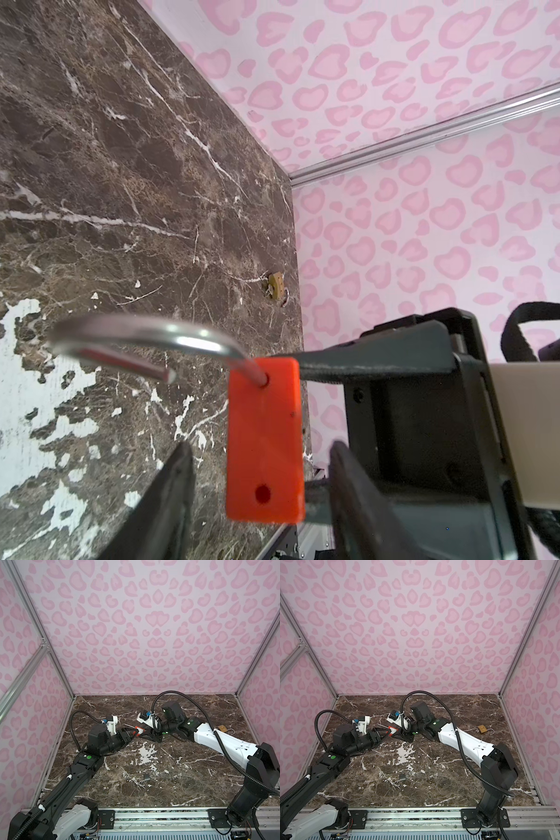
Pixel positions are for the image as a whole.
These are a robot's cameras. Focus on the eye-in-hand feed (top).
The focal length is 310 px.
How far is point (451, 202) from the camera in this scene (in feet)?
2.506

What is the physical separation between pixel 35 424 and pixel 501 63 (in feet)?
2.843

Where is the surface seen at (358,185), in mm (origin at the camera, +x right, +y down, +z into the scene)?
(207, -239, 859)

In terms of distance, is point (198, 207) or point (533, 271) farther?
point (533, 271)

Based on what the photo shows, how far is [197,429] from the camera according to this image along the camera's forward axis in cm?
38.7

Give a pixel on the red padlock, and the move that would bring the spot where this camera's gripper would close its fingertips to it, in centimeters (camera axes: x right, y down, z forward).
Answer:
(264, 436), offset (0.3, -1.1, -0.8)

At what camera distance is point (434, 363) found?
0.133 metres

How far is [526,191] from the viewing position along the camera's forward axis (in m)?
0.708

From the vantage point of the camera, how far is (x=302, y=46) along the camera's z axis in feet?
1.750

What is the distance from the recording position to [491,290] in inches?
28.13

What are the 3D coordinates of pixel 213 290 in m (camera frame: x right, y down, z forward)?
(-0.100, 0.014, 0.456)

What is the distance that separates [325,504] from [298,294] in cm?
68.8

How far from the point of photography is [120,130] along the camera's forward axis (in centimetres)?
33.7

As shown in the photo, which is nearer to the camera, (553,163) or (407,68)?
(407,68)

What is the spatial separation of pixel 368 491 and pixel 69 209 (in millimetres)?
306

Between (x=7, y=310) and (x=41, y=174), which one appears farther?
(x=41, y=174)

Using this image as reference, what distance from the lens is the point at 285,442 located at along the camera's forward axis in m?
0.085

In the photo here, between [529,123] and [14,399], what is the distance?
971mm
